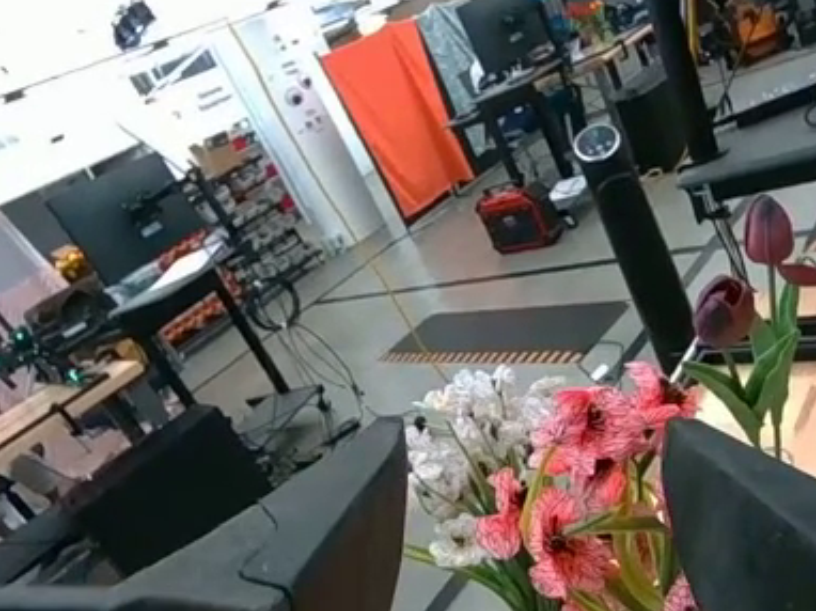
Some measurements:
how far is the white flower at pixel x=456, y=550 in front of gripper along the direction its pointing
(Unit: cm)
about 25.4 cm
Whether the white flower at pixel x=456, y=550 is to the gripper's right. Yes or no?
no
